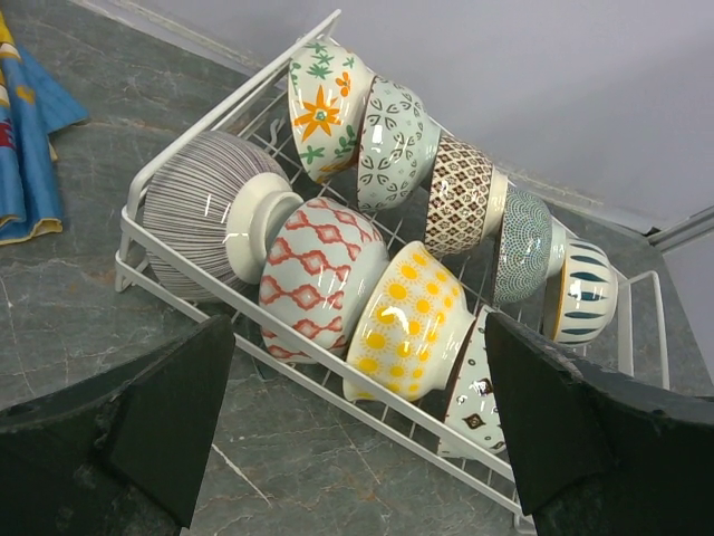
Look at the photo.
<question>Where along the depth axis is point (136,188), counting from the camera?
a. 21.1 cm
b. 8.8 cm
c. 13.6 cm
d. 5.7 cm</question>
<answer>a. 21.1 cm</answer>
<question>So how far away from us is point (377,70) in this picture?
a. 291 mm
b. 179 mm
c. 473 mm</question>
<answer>c. 473 mm</answer>
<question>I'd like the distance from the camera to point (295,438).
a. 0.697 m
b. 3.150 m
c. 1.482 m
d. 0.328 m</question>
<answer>d. 0.328 m</answer>
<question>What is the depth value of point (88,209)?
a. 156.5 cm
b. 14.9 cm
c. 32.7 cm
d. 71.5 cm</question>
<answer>c. 32.7 cm</answer>
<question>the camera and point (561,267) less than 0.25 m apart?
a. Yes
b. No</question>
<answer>b. No</answer>
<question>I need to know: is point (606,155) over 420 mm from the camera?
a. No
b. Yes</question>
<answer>b. Yes</answer>
